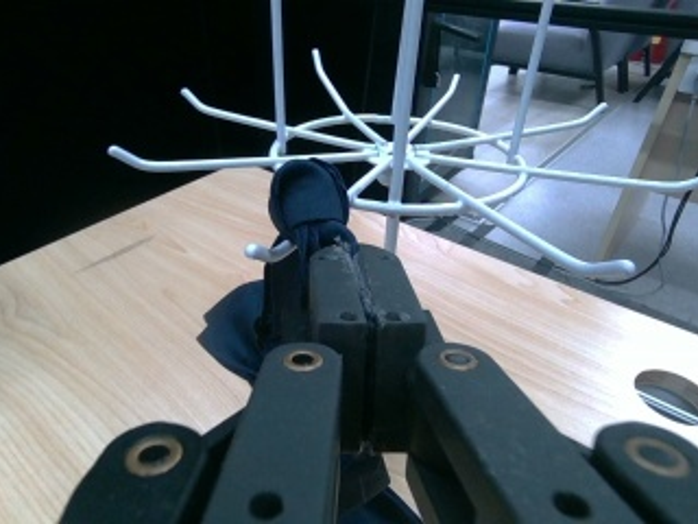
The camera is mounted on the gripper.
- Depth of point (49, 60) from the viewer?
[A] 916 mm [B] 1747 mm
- A
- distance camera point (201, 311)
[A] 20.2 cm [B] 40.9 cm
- B
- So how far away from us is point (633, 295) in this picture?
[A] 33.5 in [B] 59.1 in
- B
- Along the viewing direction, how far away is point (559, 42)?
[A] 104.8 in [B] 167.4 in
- A
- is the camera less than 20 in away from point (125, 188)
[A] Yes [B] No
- B
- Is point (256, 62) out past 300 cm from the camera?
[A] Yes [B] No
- B
